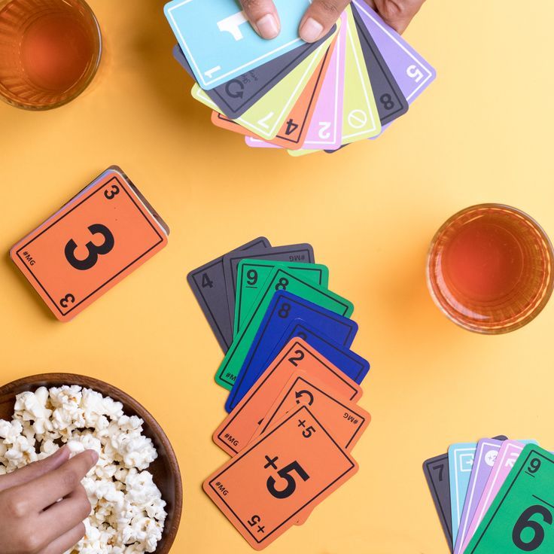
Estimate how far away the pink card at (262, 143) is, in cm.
79.7
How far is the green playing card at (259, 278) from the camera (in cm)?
83.8
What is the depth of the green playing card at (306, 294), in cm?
83.9
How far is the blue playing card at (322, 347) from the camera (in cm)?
83.9
